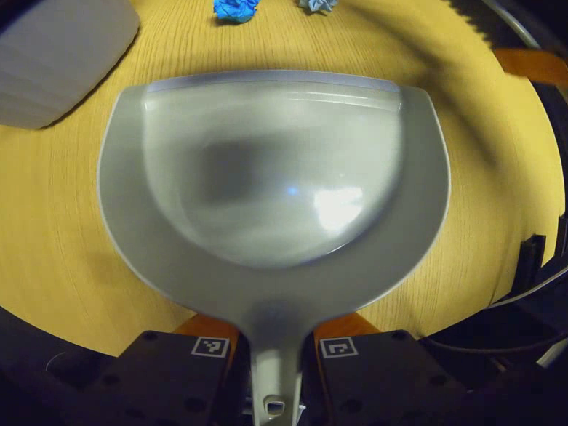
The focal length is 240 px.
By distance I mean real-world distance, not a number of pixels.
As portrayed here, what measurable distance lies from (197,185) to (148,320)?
0.133m

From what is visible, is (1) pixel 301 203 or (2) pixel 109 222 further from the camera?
(1) pixel 301 203

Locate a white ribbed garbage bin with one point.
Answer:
(49, 64)

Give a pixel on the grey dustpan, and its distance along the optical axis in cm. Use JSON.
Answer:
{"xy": [275, 188], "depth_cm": 13.5}

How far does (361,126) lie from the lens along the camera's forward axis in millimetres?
131

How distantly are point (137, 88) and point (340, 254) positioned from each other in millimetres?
178

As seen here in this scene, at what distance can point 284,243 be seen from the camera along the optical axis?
136 millimetres

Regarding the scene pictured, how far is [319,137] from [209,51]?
0.120 metres

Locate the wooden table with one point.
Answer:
[42,216]

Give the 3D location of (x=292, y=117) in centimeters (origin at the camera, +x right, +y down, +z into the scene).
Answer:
(0.6, -6.5, 12.8)

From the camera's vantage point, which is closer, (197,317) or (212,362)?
(212,362)

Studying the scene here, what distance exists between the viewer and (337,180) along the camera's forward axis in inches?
5.34

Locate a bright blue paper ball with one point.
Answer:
(236, 6)

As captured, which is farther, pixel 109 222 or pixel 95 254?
pixel 95 254

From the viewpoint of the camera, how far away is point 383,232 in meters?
0.131

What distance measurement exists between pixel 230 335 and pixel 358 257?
0.275ft

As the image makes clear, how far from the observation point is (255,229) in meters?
0.136

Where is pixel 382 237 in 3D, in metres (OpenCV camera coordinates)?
(0.059, 0.017, 0.129)

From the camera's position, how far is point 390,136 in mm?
133

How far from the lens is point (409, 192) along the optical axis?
0.422 feet

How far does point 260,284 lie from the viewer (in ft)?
0.400
